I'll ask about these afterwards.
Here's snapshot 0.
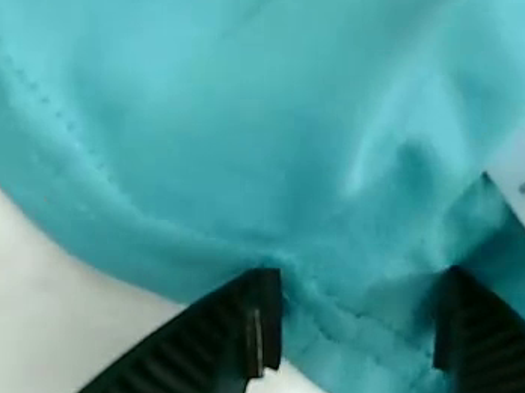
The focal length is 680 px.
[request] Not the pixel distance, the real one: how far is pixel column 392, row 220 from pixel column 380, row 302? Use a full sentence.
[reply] Between pixel column 392, row 220 and pixel column 380, row 302, the distance is 0.017 metres.
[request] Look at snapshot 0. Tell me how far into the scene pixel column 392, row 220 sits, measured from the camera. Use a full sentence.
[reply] The camera's distance to pixel column 392, row 220 comes out to 0.128 metres.
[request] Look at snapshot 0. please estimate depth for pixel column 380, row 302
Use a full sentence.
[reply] Pixel column 380, row 302 lies at roughly 0.132 metres from the camera.
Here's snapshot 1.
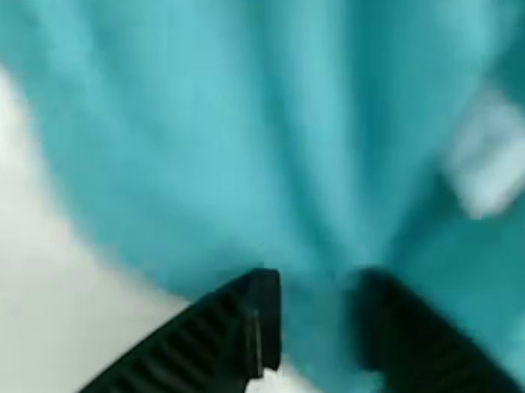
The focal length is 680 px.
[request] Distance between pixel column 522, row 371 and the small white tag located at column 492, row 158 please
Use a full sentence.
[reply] Between pixel column 522, row 371 and the small white tag located at column 492, row 158, the distance is 0.044 metres.
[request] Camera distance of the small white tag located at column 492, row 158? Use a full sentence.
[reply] The small white tag located at column 492, row 158 lies at roughly 0.123 metres from the camera.
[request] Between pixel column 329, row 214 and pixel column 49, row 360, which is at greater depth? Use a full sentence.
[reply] As for pixel column 329, row 214 and pixel column 49, row 360, the farther away is pixel column 49, row 360.
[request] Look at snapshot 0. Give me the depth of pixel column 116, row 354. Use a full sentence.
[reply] Seen from the camera, pixel column 116, row 354 lies at a depth of 0.131 metres.
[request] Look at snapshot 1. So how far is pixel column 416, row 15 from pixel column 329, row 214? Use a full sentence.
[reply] From pixel column 416, row 15 to pixel column 329, row 214 it is 0.040 metres.
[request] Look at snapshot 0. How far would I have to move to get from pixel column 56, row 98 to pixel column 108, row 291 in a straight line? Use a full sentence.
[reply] Pixel column 56, row 98 and pixel column 108, row 291 are 0.036 metres apart.
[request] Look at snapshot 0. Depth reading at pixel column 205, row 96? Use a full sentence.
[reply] Pixel column 205, row 96 is at a depth of 0.125 metres.
